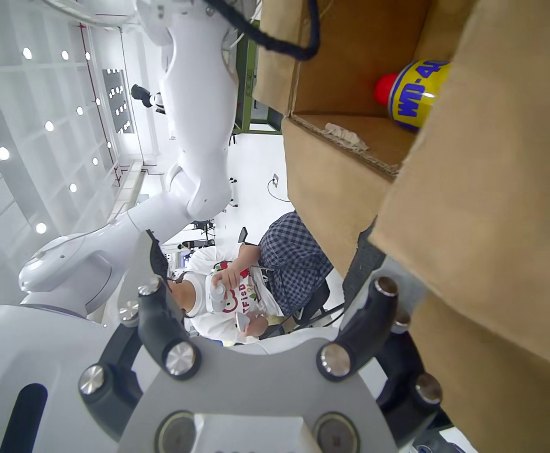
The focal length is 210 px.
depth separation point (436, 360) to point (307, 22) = 64 mm
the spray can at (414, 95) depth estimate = 175 mm
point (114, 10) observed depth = 4216 mm
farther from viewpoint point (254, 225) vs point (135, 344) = point (254, 225)
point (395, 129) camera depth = 198 mm
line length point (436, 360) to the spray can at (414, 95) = 210 mm
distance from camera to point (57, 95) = 4037 mm
